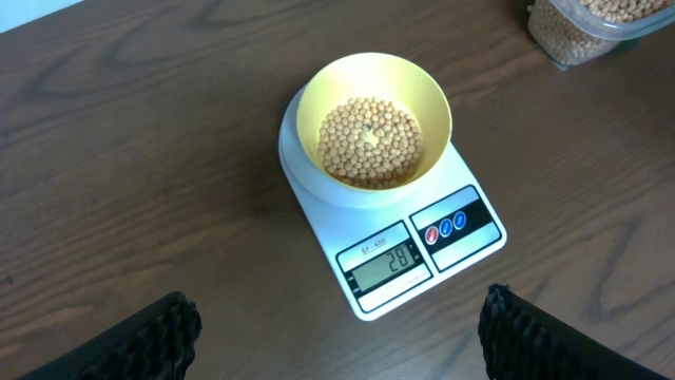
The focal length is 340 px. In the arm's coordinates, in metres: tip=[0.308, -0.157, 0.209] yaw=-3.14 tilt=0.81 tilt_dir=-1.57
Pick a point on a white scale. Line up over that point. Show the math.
White scale: pixel (399, 242)
Spot straight below the gripper: (337, 316)
Error right in the picture ~ 0.052 m
Error up in the picture ~ 0.061 m
Picture right, in the arm's axes = (cos(yaw), sin(yaw)) = (cos(-3.14), sin(-3.14)) = (-1.000, -0.002)
Picture up, in the arm's axes = (-sin(yaw), cos(yaw)) = (0.002, -1.000)
Move = error right * picture right + error up * picture up = 0.052 * (-1.000, -0.002) + 0.061 * (0.002, -1.000) = (-0.052, -0.061) m
Goal = tip + move = (0.308, -0.157) + (-0.052, -0.061) = (0.256, -0.218) m
Distance to move = sqrt((-0.052)**2 + (-0.061)**2) = 0.080 m
Lined up to begin with (within 0.02 m)? 0.080 >= 0.02, so no
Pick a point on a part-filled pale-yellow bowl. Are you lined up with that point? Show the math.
Part-filled pale-yellow bowl: pixel (366, 74)
Spot straight below the gripper: (337, 316)
Error right in the picture ~ 0.022 m
Error up in the picture ~ 0.195 m
Picture right, in the arm's axes = (cos(yaw), sin(yaw)) = (cos(-3.14), sin(-3.14)) = (-1.000, -0.002)
Picture up, in the arm's axes = (-sin(yaw), cos(yaw)) = (0.002, -1.000)
Move = error right * picture right + error up * picture up = 0.022 * (-1.000, -0.002) + 0.195 * (0.002, -1.000) = (-0.022, -0.195) m
Goal = tip + move = (0.308, -0.157) + (-0.022, -0.195) = (0.286, -0.352) m
Distance to move = sqrt((-0.022)**2 + (-0.195)**2) = 0.196 m
Lined up (within 0.02 m)? 0.196 >= 0.02, so no
